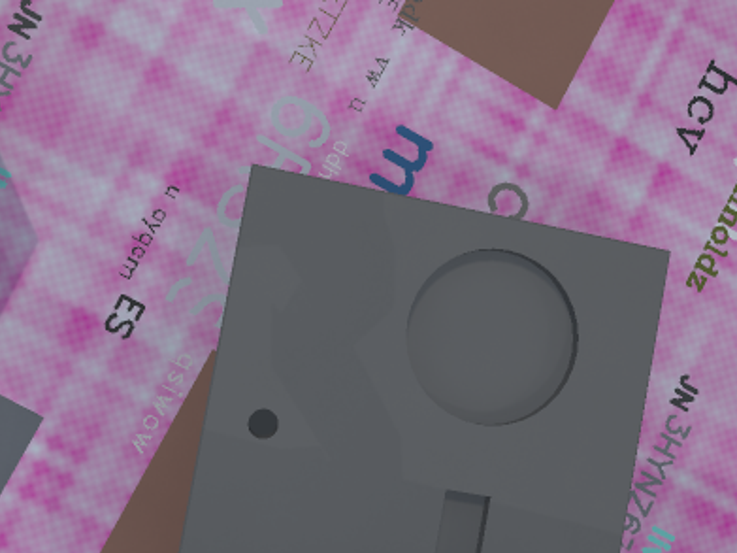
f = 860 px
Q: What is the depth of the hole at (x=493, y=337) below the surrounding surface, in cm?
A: About 0.3 centimetres
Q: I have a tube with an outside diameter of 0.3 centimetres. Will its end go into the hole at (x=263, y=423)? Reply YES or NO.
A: YES
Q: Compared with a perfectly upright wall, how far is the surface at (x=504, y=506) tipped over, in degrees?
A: About 90°
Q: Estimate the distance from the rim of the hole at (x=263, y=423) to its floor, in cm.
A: About 0.8 centimetres
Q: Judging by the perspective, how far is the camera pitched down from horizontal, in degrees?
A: About 81°
